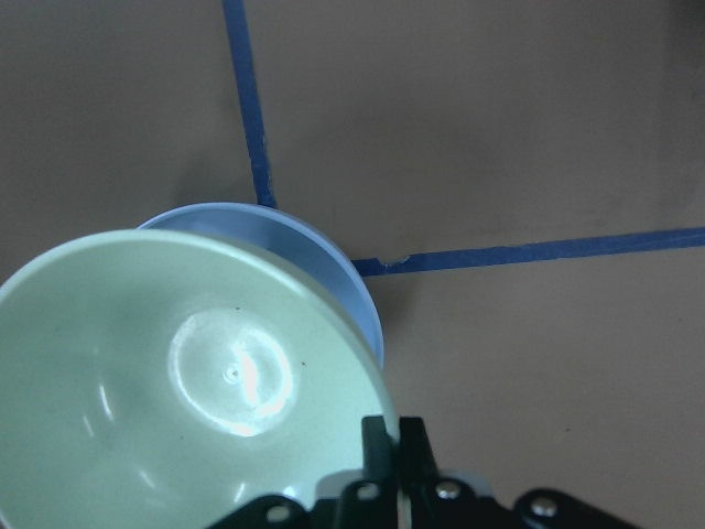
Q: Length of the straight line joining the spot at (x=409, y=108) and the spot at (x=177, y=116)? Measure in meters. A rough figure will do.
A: 0.12 meters
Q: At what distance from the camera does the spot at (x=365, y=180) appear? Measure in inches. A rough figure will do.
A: 10 inches
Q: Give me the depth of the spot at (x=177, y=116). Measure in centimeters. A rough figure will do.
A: 26 centimeters
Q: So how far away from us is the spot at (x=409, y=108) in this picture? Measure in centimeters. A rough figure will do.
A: 25 centimeters
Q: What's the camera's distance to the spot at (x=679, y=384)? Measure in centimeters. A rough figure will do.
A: 28 centimeters
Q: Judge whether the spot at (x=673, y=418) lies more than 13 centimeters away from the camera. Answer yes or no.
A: yes
